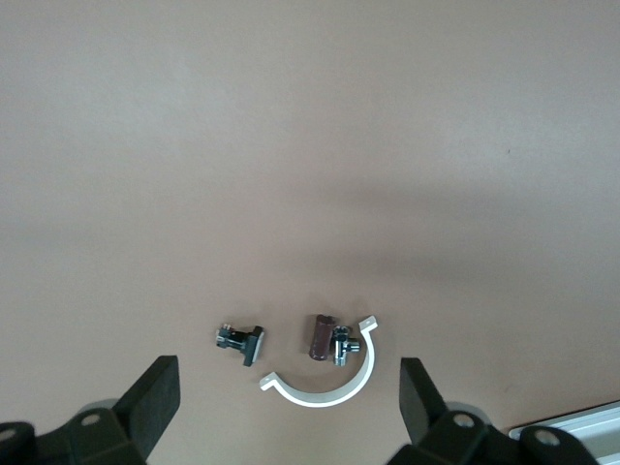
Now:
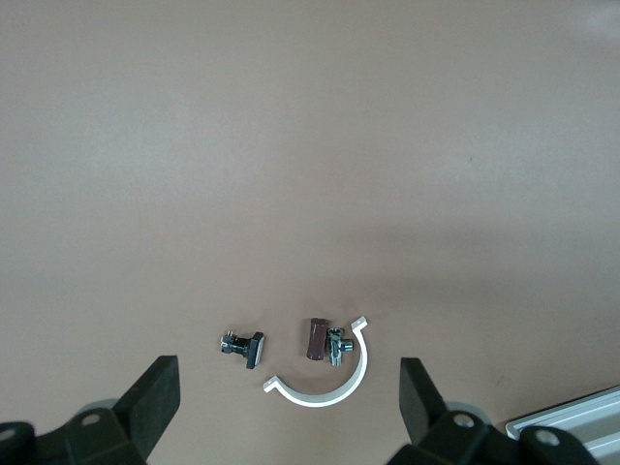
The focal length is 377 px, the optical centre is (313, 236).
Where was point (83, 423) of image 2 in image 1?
on the gripper
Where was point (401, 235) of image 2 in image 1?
[422, 231]
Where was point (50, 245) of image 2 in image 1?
[24, 219]
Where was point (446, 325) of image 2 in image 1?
[460, 328]
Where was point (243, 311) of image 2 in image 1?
[242, 303]
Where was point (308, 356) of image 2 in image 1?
[311, 354]
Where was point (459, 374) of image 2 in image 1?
[468, 379]
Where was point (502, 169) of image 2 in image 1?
[541, 163]
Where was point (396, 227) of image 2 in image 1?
[418, 221]
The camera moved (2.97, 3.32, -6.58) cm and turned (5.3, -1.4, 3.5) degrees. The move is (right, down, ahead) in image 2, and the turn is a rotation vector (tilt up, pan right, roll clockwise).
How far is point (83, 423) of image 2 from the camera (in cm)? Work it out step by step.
In image 1: it moves with the camera, so can't triangulate
Depth by eye ≈ 10.3 cm
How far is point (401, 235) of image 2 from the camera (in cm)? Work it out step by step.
In image 1: (422, 231)
Lens distortion: small
Corrected for the turn = (422, 231) rotated by (-5.3, 1.4, -3.5) degrees = (433, 259)
Shift in x = 433 - 401 = 32 px
Pixels from centre = 433 - 313 = 120 px
Depth = (focal length * move right - pixels from centre * move ahead) / shift = (377 * 2.97 - 120 * (-6.58)) / 32 = (1119.69 - (-789.6)) / 32 = 1909.29 / 32 = 59.7 cm
